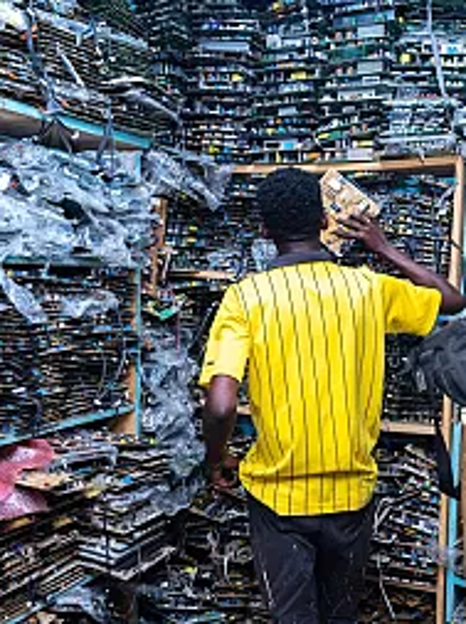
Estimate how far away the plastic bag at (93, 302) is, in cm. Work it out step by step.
Edges: (60, 310), (118, 299)
True size ≈ 22.0 cm
Size in pixels = √((118 - 60)² + (310 - 299)²) = 59 px
Focal length ≈ 780 px
Depth = focal length × true size / size in pixels = 780 × 22.0 / 59 = 290.8 cm
